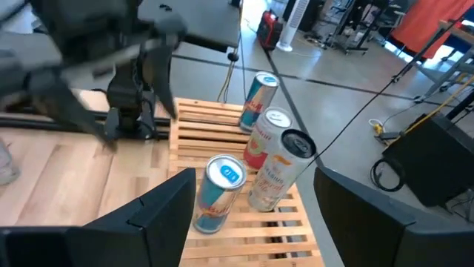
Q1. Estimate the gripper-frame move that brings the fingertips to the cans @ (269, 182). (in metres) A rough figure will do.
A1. 0.04 m to the right, 0.14 m down, 0.22 m forward

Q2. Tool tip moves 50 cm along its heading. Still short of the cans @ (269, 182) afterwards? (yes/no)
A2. No

